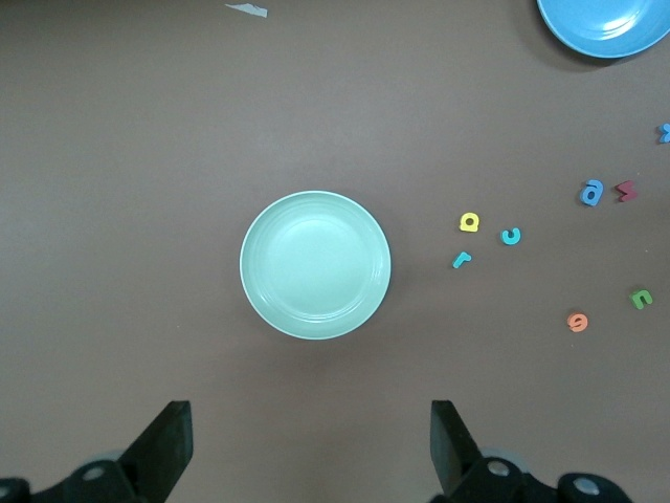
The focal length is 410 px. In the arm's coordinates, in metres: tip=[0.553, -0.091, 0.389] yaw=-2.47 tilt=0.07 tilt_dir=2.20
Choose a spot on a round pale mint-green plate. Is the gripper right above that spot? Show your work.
Round pale mint-green plate: at (315, 257)
Spot straight below the gripper: (331, 257)
Gap right in the picture ~ -0.022 m
Gap up in the picture ~ 0.000 m
Picture right, in the arm's axes = (cos(yaw), sin(yaw)) = (cos(-2.47), sin(-2.47)) = (-0.783, -0.622)
Picture up, in the arm's axes = (-sin(yaw), cos(yaw)) = (0.622, -0.783)
Move = gap right * picture right + gap up * picture up = -0.022 * (-0.783, -0.622) + 0.000 * (0.622, -0.783) = (0.017, 0.014) m
New position = tip + move = (0.553, -0.091) + (0.017, 0.014) = (0.570, -0.077) m
Length of the move = sqrt(0.017**2 + 0.014**2) = 0.022 m
Lined up (within 0.02 m)? 0.022 >= 0.02, so no
